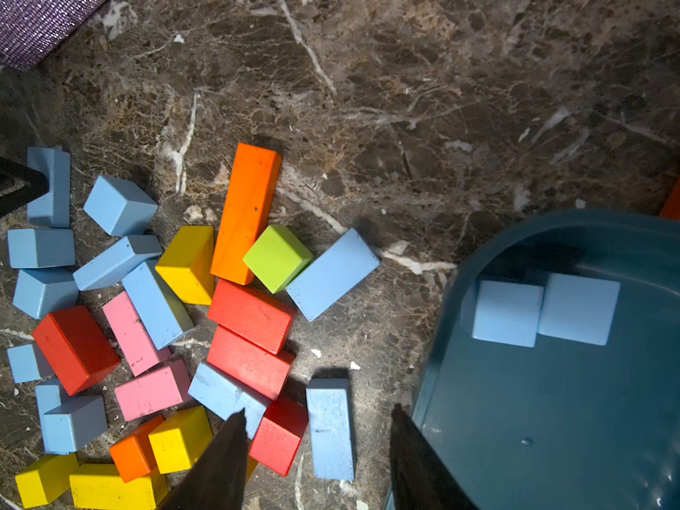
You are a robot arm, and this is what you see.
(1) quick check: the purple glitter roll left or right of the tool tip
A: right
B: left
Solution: B
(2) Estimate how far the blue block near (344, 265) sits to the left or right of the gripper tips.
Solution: Right by 18 millimeters
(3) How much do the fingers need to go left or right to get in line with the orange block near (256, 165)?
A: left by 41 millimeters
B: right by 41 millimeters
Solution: A
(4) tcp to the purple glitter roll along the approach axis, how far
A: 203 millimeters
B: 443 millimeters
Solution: A
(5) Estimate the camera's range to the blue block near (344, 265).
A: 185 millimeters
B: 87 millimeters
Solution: A
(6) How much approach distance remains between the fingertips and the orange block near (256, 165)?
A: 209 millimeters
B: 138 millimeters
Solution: B
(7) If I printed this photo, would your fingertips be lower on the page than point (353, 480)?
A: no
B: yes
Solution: A
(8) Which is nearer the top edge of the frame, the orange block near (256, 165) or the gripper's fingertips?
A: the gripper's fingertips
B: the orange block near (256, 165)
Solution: B
